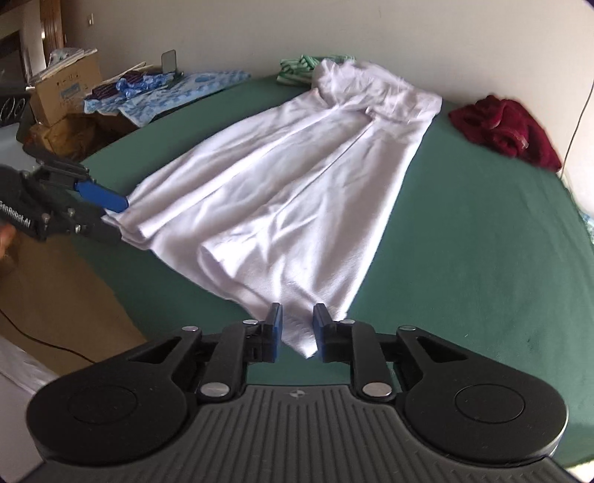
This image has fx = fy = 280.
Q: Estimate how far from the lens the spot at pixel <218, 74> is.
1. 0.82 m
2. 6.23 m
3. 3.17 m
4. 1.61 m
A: 1. 0.82 m
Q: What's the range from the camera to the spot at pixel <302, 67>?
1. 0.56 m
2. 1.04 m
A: 1. 0.56 m
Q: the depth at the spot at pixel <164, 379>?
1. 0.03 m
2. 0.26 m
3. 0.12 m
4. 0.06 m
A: 4. 0.06 m
